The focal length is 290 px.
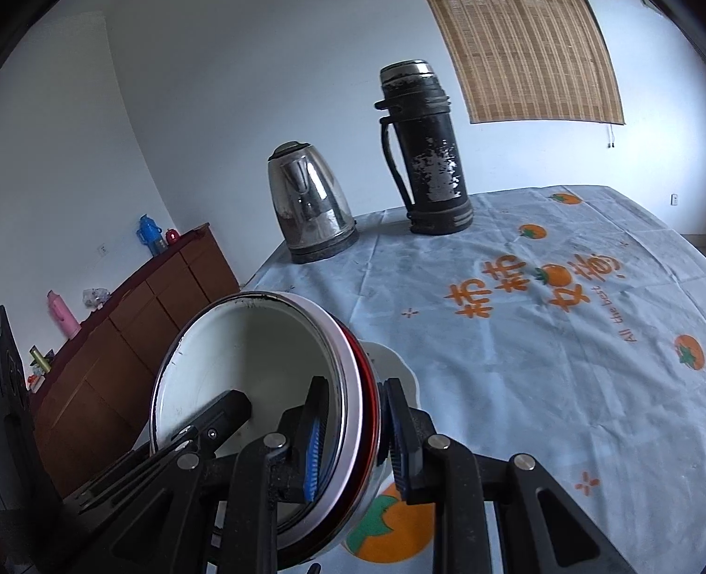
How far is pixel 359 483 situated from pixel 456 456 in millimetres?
32

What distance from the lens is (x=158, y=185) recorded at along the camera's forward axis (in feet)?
7.035

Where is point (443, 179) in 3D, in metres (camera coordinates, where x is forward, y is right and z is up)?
(0.472, 0.159, 0.193)

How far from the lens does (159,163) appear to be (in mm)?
2004

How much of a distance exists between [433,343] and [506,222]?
344 millimetres

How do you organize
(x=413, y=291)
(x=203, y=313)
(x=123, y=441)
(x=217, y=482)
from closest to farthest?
(x=217, y=482)
(x=203, y=313)
(x=413, y=291)
(x=123, y=441)

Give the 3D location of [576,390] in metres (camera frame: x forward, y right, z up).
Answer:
(0.188, 0.203, -0.088)

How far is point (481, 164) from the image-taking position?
5.119 feet

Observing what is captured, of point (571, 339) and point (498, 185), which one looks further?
point (498, 185)

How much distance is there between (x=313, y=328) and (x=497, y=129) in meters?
1.866

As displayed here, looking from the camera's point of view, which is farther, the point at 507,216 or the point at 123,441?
the point at 123,441

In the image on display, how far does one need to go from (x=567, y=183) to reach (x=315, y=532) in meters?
2.114

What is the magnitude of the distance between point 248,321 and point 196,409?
5.9 cm

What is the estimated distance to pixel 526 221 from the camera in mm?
480

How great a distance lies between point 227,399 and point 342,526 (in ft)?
0.306

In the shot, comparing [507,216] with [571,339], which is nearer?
[571,339]

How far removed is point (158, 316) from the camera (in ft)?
5.562

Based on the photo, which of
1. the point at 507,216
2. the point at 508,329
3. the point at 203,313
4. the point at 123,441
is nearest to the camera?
the point at 203,313

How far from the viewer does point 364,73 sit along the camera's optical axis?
138.7 centimetres

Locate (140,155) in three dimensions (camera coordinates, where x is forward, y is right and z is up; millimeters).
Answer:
(1952, -1988, 1298)

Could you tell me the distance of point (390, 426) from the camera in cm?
9.2

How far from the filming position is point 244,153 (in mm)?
1847

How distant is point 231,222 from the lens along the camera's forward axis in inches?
87.34
